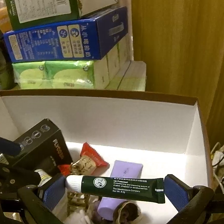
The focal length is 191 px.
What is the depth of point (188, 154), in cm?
28.2
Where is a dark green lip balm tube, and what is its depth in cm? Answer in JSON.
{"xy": [120, 188], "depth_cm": 13.3}
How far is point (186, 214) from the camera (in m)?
0.067
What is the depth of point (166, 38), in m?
0.522
